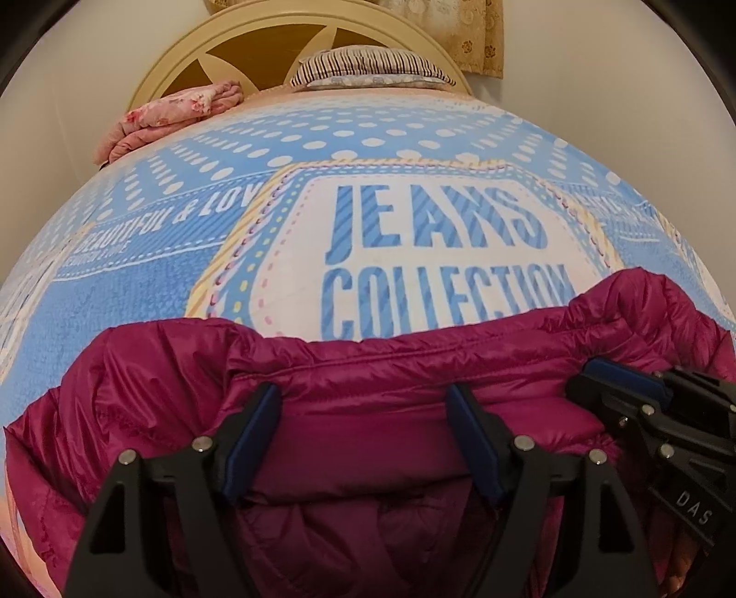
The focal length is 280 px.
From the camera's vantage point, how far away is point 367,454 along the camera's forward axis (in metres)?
0.092

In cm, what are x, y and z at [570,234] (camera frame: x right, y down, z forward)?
(18.1, -6.8, 18.6)

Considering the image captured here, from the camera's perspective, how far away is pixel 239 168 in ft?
0.934

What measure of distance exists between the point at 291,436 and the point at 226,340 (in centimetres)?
5.1

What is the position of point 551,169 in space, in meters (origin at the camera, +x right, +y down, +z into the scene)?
(0.271, -0.204, 0.292)

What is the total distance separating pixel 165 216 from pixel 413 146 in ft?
0.982

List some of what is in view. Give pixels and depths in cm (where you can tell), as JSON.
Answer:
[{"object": "striped pillow", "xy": [372, 66]}, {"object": "magenta puffer jacket", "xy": [368, 368], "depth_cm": 11.4}, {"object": "folded pink blanket", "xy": [169, 115], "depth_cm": 56.9}]

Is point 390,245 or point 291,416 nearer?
point 291,416

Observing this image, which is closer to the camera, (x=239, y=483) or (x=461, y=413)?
(x=239, y=483)

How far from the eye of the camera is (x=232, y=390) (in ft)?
0.361

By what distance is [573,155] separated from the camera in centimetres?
35.8

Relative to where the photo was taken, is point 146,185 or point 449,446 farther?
point 146,185

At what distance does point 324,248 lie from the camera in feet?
0.577

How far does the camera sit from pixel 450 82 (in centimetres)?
75.5

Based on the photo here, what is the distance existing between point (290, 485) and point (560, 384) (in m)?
0.128

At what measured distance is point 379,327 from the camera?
0.453 feet

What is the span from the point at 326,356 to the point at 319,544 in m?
0.077

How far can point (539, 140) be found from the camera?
0.388m
